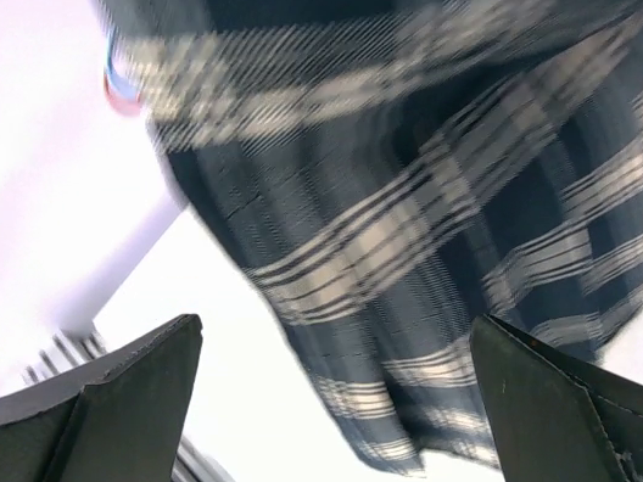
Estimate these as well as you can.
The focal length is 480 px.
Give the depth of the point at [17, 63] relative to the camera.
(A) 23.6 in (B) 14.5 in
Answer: A
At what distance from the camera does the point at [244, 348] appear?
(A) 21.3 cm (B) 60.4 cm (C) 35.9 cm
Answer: B
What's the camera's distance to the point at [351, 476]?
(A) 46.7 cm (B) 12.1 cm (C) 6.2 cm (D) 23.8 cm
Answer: A
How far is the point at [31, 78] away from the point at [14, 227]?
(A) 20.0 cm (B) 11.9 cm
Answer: A
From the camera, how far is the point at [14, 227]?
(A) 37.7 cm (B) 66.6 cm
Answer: B
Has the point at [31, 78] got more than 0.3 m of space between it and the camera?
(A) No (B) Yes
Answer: B
